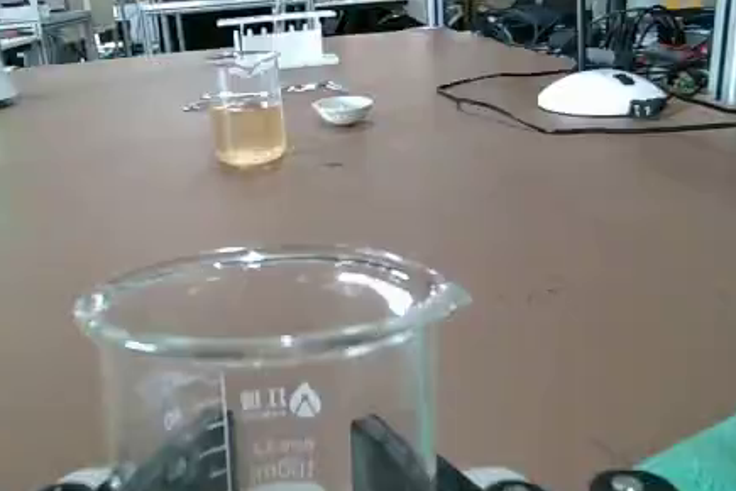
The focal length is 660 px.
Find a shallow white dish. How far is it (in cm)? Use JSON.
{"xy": [340, 110], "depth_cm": 73.5}
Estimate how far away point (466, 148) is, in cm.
63.0
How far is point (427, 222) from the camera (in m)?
0.456
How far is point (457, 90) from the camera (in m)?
0.917
